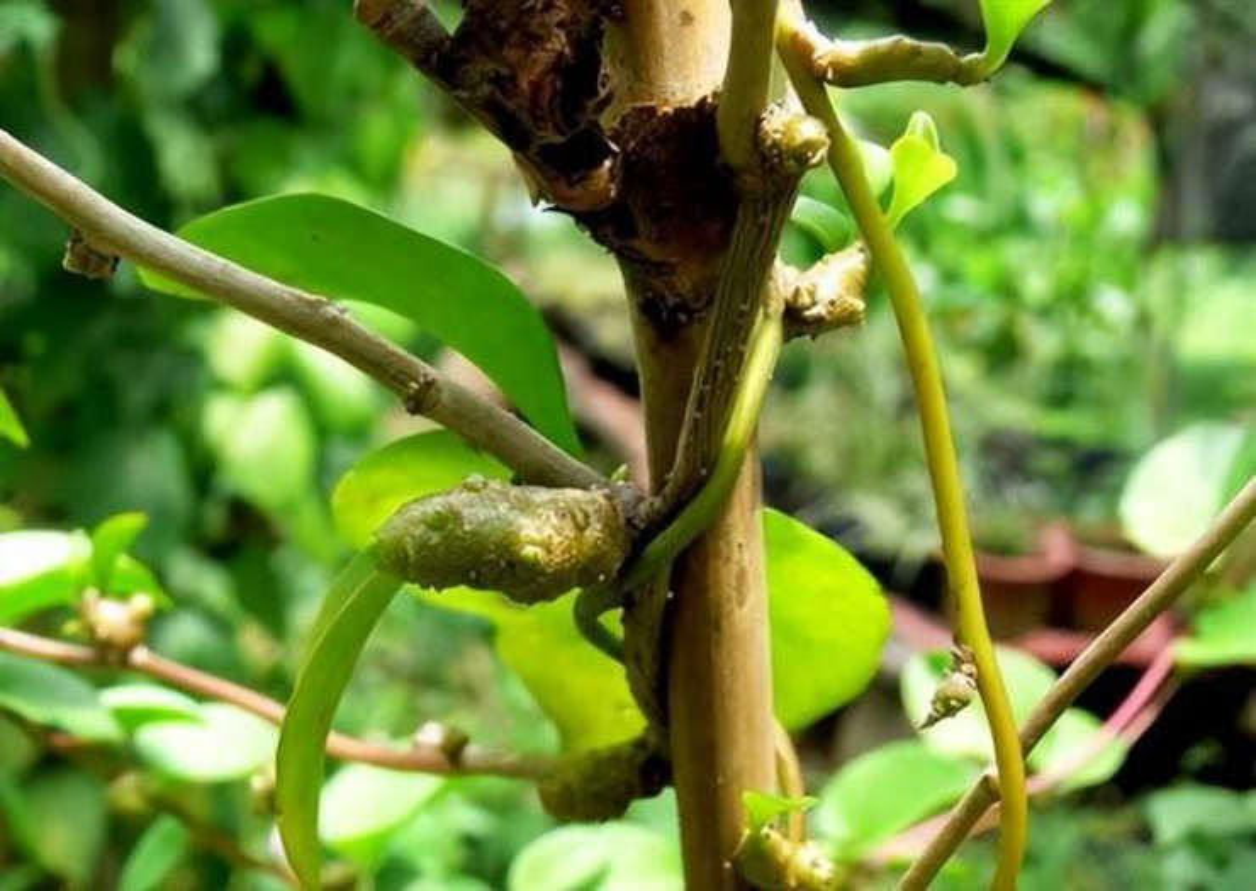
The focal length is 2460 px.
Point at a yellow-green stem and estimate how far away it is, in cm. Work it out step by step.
Position in the image: (934, 455)
Opposite edges: (798, 28), (1015, 883)
Apparent span = √((1015 - 798)² + (883 - 28)²) = 882 px
Physical span ≈ 14.3 cm
Distance = focal length · physical span / apparent span = 2460 · 14.3 / 882 = 39.9 cm
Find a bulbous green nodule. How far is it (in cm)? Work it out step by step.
Position in the image: (506, 540)
Opposite edges: (379, 542), (627, 538)
Apparent span = √((627 - 379)² + (542 - 538)²) = 248 px
Physical span ≈ 3.7 cm
Distance = focal length · physical span / apparent span = 2460 · 3.7 / 248 = 36.7 cm
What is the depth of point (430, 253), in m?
0.42
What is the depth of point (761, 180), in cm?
37.3
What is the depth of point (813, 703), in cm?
48.4
